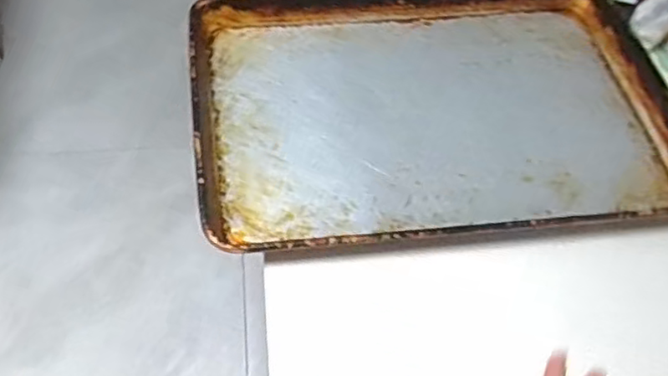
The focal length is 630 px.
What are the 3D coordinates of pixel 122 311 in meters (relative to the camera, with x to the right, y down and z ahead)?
(-0.528, 0.309, 1.524)

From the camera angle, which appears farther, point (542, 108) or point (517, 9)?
point (517, 9)

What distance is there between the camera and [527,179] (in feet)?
2.605

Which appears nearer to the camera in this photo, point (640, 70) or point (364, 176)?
point (364, 176)

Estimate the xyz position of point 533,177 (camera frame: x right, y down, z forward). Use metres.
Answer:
(0.244, -0.012, 0.793)

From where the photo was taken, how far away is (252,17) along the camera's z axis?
35.16 inches

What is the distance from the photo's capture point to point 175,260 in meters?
1.618

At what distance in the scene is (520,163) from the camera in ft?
2.658

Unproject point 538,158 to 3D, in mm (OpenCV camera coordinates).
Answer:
(257, -37, 816)

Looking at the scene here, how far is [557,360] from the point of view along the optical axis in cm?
52.0

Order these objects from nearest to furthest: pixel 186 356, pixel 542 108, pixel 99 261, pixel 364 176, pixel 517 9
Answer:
pixel 364 176 → pixel 542 108 → pixel 517 9 → pixel 186 356 → pixel 99 261

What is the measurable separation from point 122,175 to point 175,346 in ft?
1.773

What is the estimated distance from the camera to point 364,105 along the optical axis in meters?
0.838

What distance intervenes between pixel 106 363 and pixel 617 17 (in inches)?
49.34

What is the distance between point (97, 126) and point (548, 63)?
4.391ft

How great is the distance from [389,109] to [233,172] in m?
0.230

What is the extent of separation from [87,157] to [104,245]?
28.7 centimetres

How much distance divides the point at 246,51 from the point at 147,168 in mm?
968

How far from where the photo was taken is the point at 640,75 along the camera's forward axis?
90.3 centimetres

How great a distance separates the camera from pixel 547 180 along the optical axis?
2.601 ft

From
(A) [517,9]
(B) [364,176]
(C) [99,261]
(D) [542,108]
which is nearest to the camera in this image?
(B) [364,176]

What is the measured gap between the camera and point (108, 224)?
5.431ft

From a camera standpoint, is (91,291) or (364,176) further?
(91,291)
